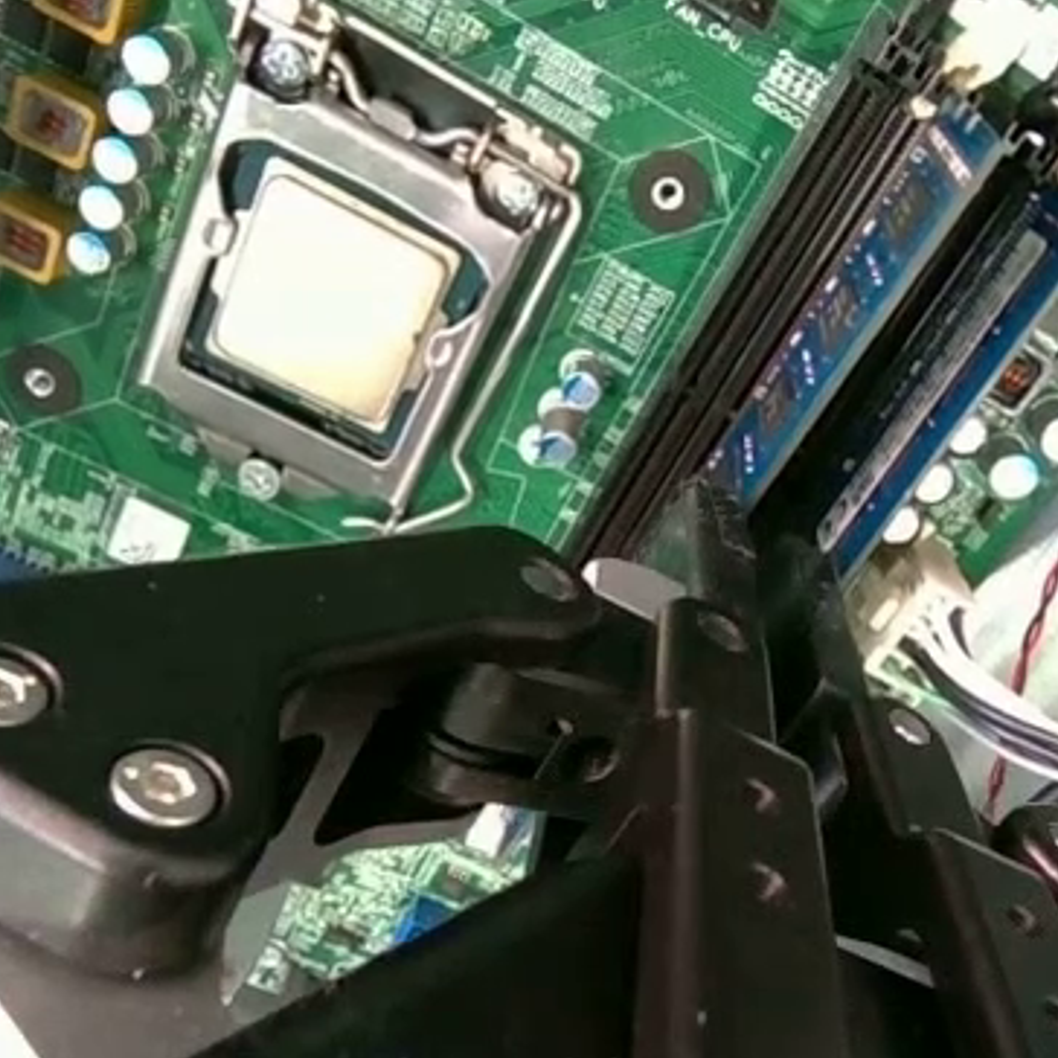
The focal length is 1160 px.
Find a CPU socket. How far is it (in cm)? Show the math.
Pixel: (382, 225)
Opposite edges: (240, 456), (436, 64)
Apparent span = √((436 − 240)² + (456 − 64)²) = 438 px
Actual span ≈ 6.9 cm
Depth = focal length × actual span ÷ apparent span = 1160 × 6.9 ÷ 438 = 18.3 cm
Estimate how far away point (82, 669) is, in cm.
7.9
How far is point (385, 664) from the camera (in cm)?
9.8
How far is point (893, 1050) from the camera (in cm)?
8.6
